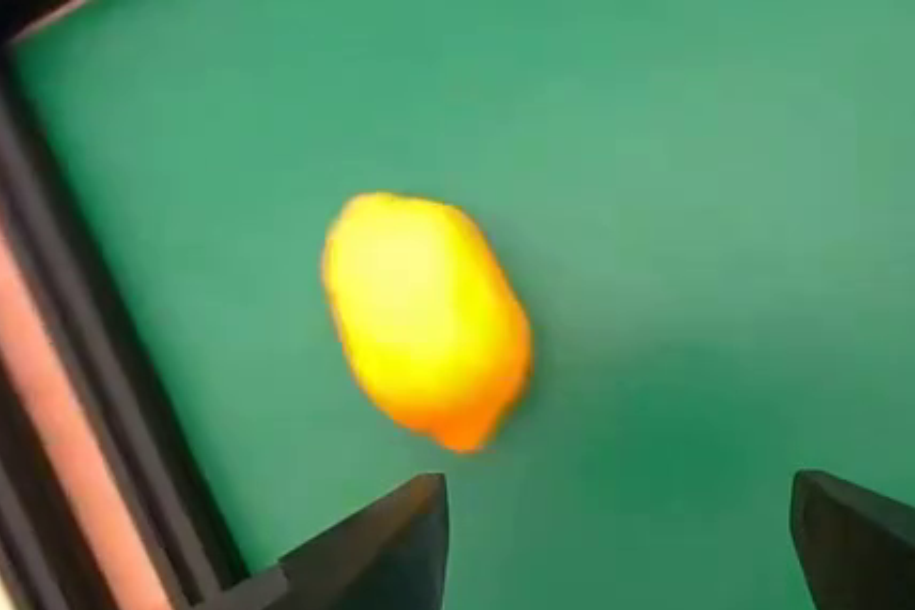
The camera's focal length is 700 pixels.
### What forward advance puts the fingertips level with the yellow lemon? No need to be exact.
Close to 3 inches.

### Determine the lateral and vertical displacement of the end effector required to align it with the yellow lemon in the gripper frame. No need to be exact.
Approximately 2 inches left and 0 inches up.

